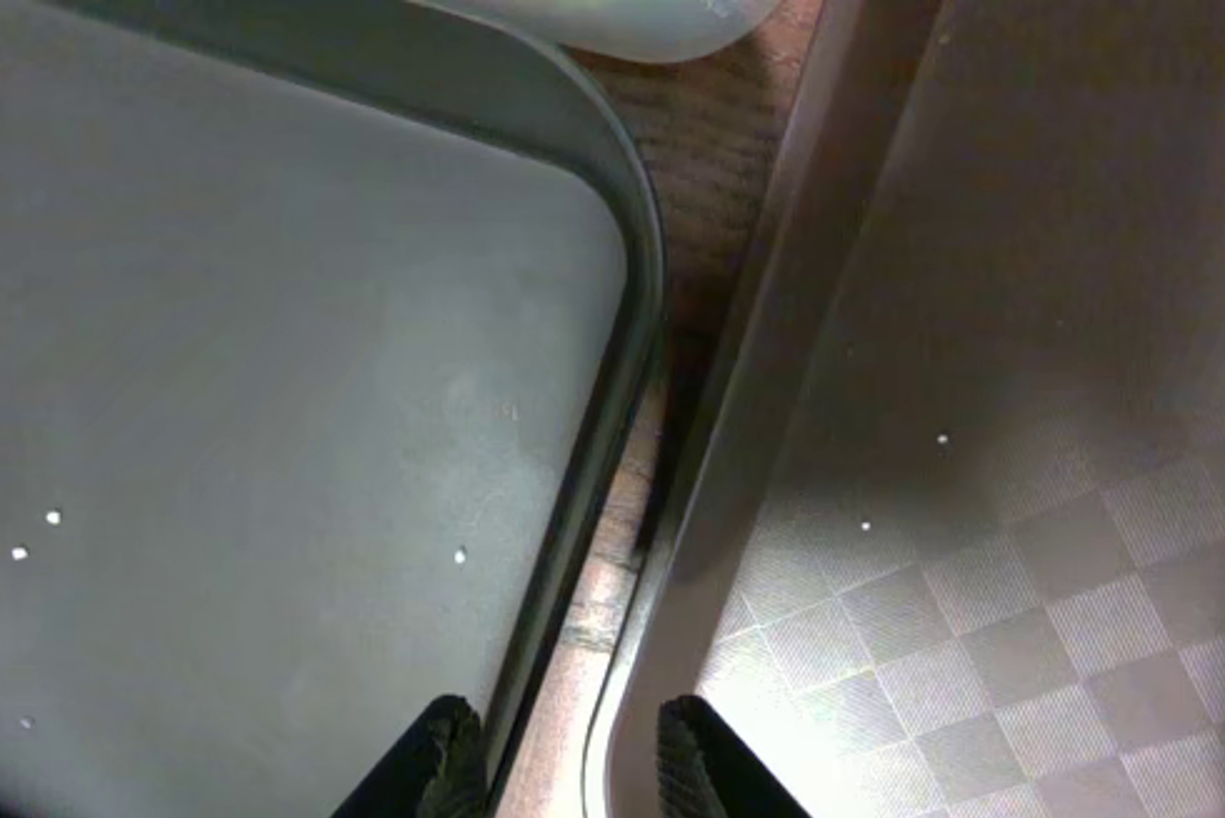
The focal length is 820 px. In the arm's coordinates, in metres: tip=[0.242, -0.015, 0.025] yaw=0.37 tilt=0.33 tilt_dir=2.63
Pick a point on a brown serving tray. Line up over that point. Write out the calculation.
Brown serving tray: pixel (1006, 501)
Where the gripper would land: (602, 618)
Gap right in the image ≈ 0.057 m
Gap up in the image ≈ 0.024 m
Image right, in the arm's axes = (cos(yaw), sin(yaw)) = (cos(0.37), sin(0.37)) = (0.932, 0.362)
Image up, in the arm's axes = (-sin(yaw), cos(yaw)) = (-0.362, 0.932)
Move = gap right × image right + gap up × image up = 0.057 × (0.932, 0.362) + 0.024 × (-0.362, 0.932) = (0.044, 0.043) m
New position = tip + move = (0.242, -0.015) + (0.044, 0.043) = (0.286, 0.028) m
Distance to move = √(0.044² + 0.043²) = 0.062 m
Lined up before moving (within 0.02 m)? 0.062 ≥ 0.02, so no
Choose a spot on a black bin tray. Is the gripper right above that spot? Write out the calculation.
Black bin tray: pixel (131, 376)
Where the gripper would land: (602, 618)
Gap right in the image ≈ -0.084 m
Gap up in the image ≈ 0.036 m
Image right, in the arm's axes = (cos(yaw), sin(yaw)) = (cos(0.37), sin(0.37)) = (0.932, 0.362)
Image up, in the arm's axes = (-sin(yaw), cos(yaw)) = (-0.362, 0.932)
Move = gap right × image right + gap up × image up = -0.084 × (0.932, 0.362) + 0.036 × (-0.362, 0.932) = (-0.091, 0.003) m
New position = tip + move = (0.242, -0.015) + (-0.091, 0.003) = (0.151, -0.012) m
Distance to move = √((-0.091)² + 0.003²) = 0.091 m
Lined up (within 0.02 m)? 0.091 ≥ 0.02, so no
